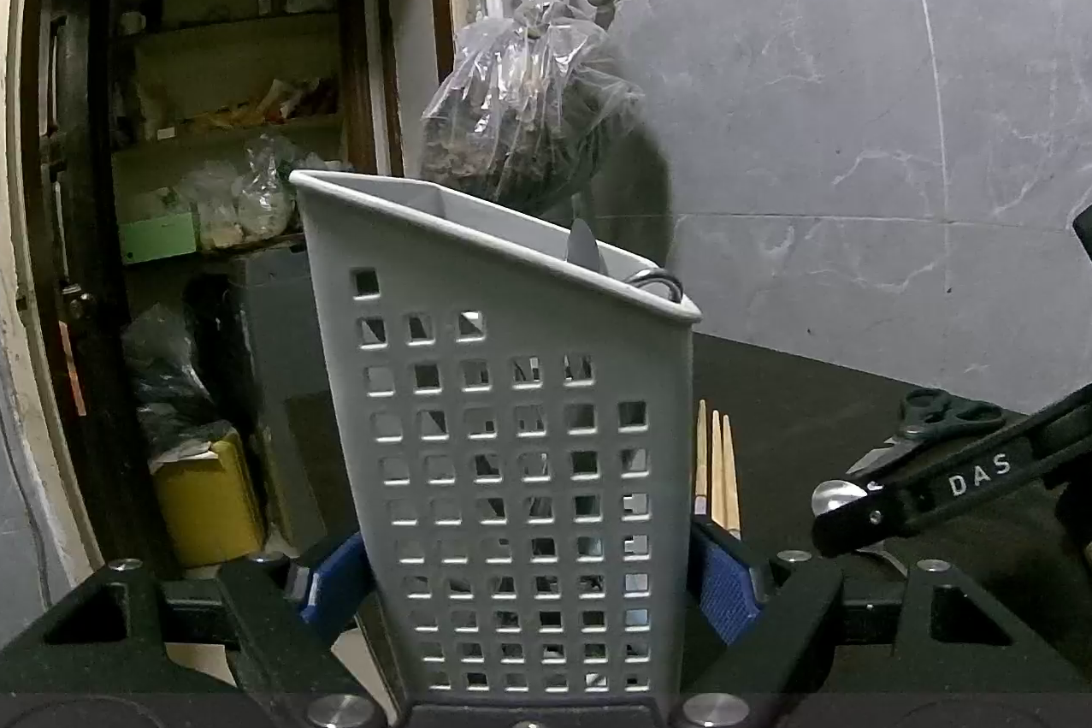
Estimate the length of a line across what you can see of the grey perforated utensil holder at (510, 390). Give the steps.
True size ≈ 6.4 cm
Edges: (339, 434), (690, 450)
Size in pixels = sqrt((690 - 339)^2 + (450 - 434)^2) = 351 px
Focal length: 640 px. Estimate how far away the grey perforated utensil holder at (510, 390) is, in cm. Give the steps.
Distance = focal length * true size / size in pixels = 640 * 6.4 / 351 = 11.7 cm
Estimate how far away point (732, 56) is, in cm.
60.6
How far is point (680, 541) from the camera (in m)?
0.116
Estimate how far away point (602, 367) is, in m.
0.107
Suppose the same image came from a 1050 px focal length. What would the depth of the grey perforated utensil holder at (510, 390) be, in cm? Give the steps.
Distance = focal length * true size / size in pixels = 1050 * 6.4 / 351 = 19.1 cm
